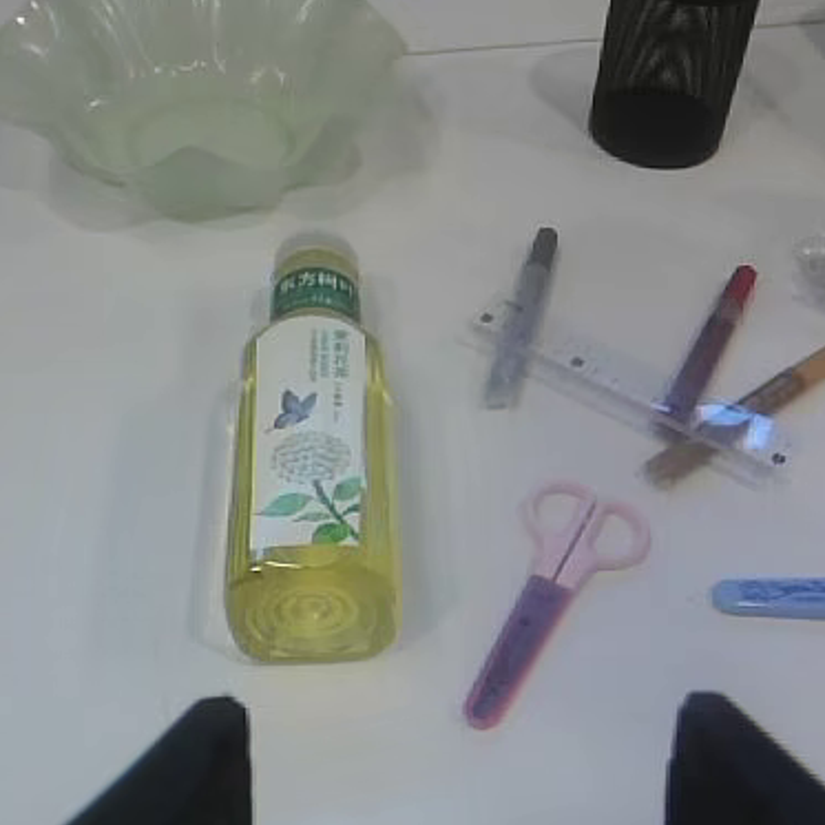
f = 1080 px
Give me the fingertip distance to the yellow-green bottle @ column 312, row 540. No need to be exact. approx. 0.25 m
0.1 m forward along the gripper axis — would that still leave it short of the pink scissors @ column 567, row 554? yes
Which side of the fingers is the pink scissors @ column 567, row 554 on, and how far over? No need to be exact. 0.05 m to the right
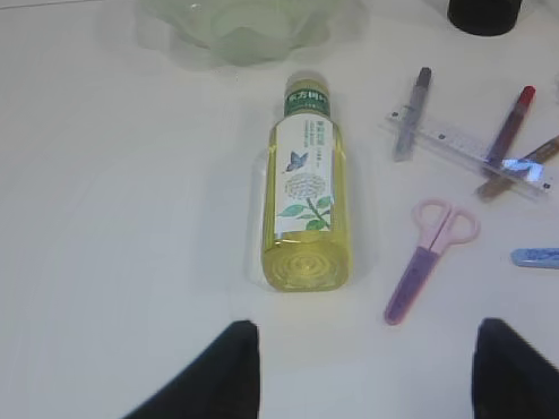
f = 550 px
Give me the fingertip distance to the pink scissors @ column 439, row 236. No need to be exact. approx. 0.33 m
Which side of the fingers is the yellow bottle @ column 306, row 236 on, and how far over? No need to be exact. 0.04 m to the left
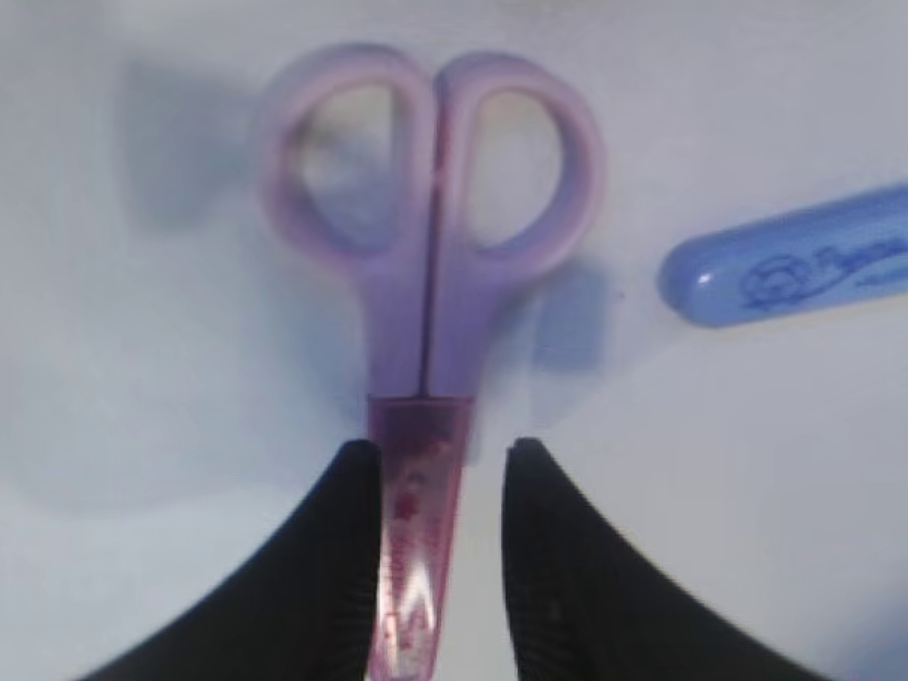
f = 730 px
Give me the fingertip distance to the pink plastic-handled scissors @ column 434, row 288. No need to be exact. approx. 0.04 m
